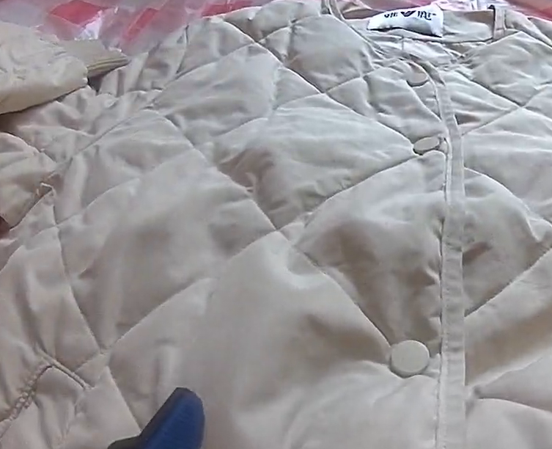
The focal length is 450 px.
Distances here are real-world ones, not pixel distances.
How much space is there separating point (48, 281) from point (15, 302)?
0.067 feet

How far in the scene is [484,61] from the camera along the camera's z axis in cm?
31.3

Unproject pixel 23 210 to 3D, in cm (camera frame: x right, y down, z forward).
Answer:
(-16.0, -1.2, 25.1)

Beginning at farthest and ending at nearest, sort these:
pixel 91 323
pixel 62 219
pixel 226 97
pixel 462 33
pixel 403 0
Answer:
pixel 403 0, pixel 462 33, pixel 226 97, pixel 62 219, pixel 91 323

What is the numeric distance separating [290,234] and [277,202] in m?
0.023

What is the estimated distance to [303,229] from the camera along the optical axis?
0.200 meters

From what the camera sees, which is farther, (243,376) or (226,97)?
(226,97)

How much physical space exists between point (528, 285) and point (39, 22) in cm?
53.3

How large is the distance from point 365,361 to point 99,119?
26.1cm

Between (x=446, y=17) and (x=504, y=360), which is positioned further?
(x=446, y=17)

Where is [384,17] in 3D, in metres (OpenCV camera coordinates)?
(0.090, -0.193, 0.380)

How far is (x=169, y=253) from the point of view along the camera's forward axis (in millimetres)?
205

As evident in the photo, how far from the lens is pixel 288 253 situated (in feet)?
0.628

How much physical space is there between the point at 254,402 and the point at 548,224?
154 mm

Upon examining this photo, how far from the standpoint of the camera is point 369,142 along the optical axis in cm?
24.3

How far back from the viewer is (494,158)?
8.60 inches

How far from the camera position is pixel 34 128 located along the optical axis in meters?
0.297

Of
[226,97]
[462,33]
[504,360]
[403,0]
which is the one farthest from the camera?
[403,0]

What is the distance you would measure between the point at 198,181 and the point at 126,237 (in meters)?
0.049

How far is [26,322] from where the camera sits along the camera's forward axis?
188 millimetres

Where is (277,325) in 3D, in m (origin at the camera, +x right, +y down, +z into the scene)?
(0.000, 0.037, 0.165)

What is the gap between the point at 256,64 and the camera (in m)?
0.327

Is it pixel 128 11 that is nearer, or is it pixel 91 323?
pixel 91 323
